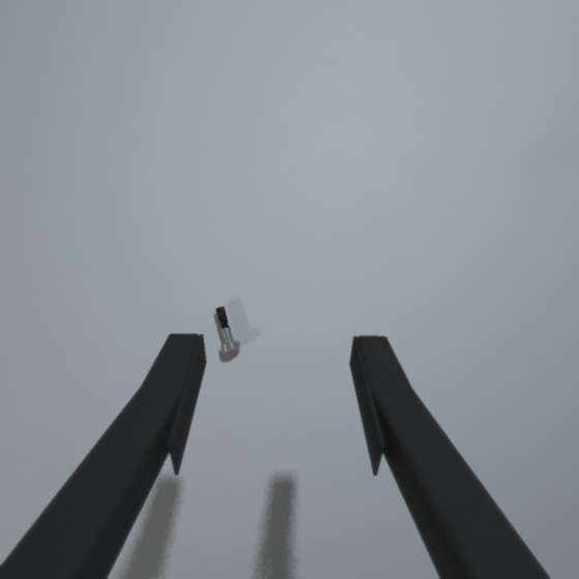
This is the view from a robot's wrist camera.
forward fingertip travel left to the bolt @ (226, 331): 82 mm
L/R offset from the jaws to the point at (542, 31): right: 178 mm
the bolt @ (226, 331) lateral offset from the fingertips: left: 32 mm
